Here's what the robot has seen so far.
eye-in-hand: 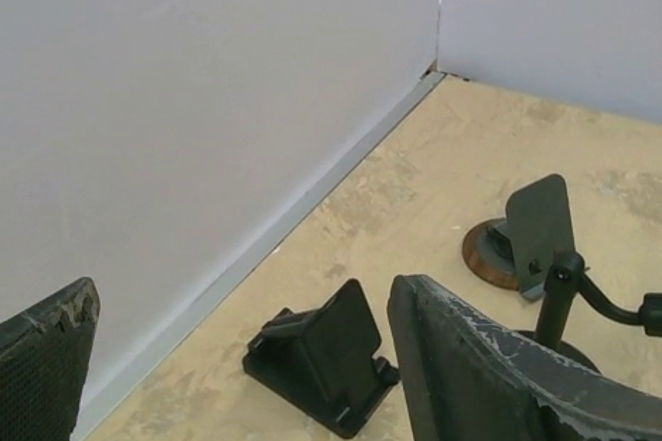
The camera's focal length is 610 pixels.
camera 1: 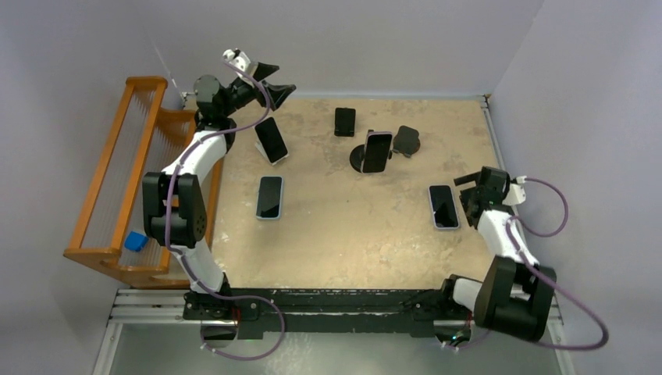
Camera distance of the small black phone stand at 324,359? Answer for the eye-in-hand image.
42.9 centimetres
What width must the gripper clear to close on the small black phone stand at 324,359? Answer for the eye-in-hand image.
10.4 centimetres
